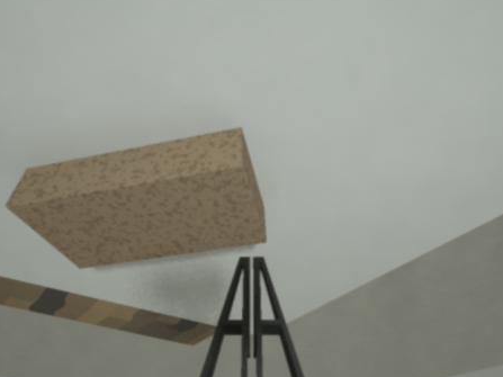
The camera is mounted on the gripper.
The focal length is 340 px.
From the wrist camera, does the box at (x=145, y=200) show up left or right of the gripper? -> Left for the box at (x=145, y=200).
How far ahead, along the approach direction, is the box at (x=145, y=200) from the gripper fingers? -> Something like 6.4 cm.
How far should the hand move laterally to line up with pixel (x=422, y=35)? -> It comes to 8.5 cm right.
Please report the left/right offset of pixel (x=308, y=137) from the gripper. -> About 3.7 cm right.
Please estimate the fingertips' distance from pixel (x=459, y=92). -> About 15.8 cm straight-line.
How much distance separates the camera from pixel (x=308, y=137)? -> Somewhere near 21.5 cm.
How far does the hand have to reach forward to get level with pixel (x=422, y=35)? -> Pixel (x=422, y=35) is 10.2 cm ahead.
